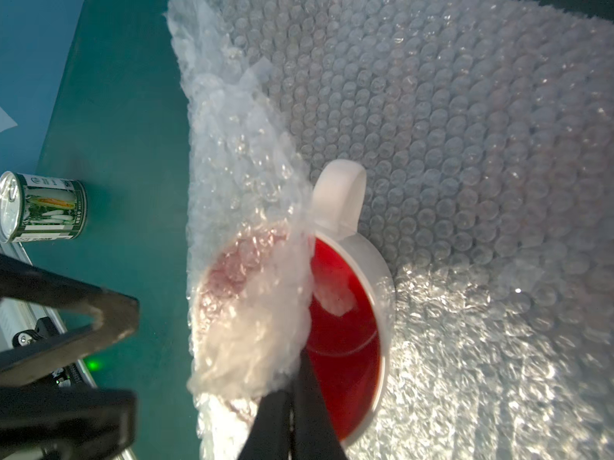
Question: Horizontally speaking, is the bubble wrap at pixel (487, 102) right of the tool tip?
Answer: yes

Question: Give the along-axis distance from the fingertip plane to the bubble wrap at pixel (487, 102).
Answer: 8.7 centimetres

Question: In this wrist-cam shot, should you move up or down to point straight at the bubble wrap at pixel (487, 102)?
Answer: up

